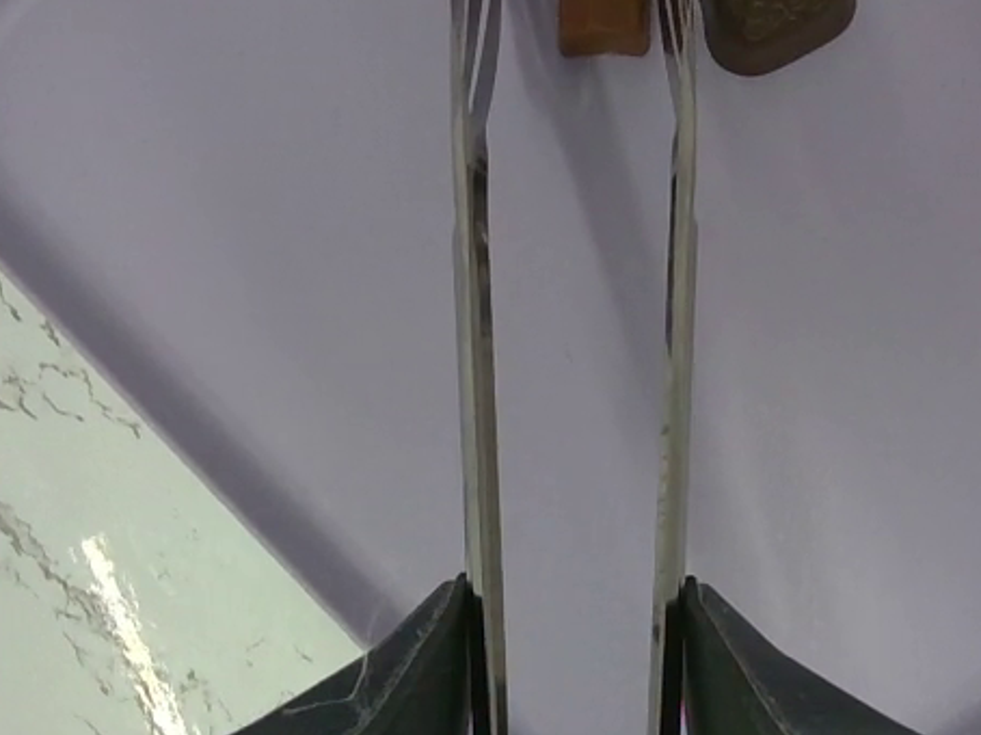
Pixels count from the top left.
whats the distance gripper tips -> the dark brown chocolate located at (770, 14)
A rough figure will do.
13 centimeters
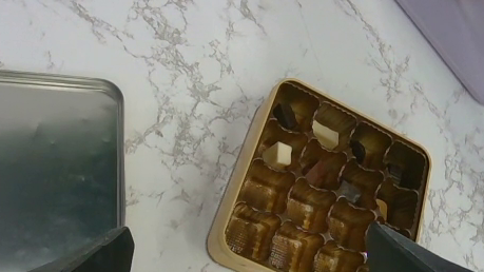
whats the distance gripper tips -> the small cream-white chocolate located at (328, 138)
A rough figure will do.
29 centimeters
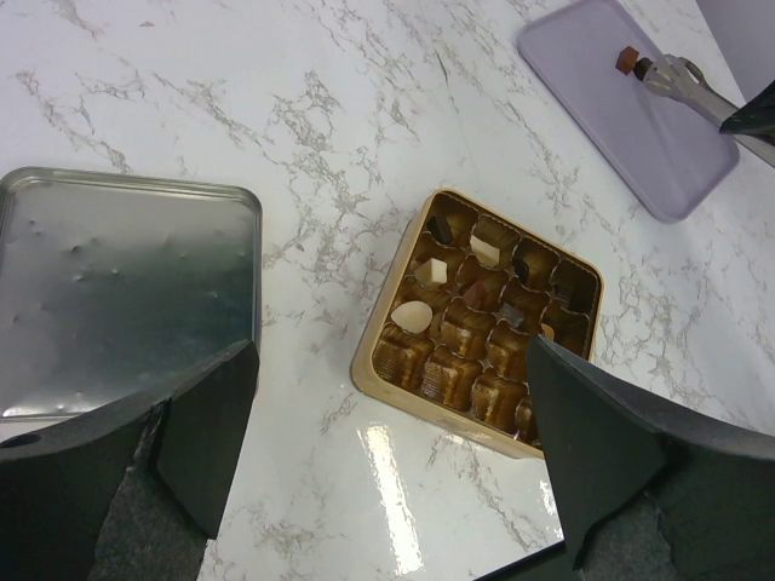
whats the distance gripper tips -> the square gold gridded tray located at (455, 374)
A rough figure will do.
25 centimeters
